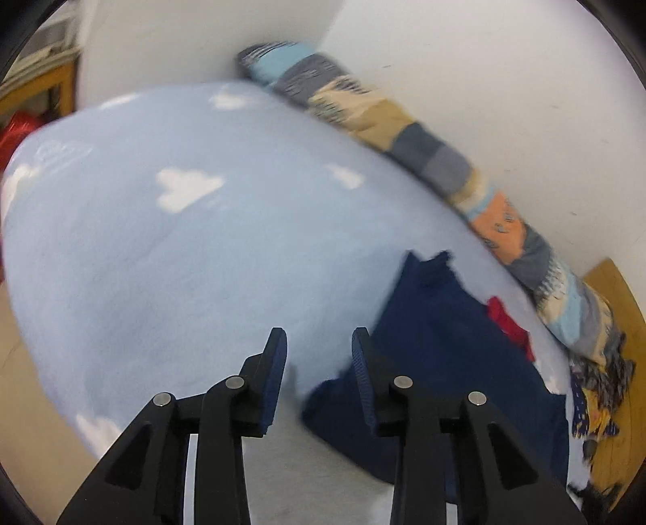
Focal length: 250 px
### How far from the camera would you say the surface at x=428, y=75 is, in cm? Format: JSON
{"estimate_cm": 75.8}

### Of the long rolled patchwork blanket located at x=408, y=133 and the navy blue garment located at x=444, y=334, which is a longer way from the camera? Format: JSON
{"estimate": "long rolled patchwork blanket"}

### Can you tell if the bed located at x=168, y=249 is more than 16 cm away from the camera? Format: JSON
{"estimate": true}

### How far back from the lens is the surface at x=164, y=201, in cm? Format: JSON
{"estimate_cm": 24.0}

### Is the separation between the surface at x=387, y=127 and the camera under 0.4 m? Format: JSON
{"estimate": false}

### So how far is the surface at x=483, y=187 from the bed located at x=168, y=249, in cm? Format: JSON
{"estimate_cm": 73.2}

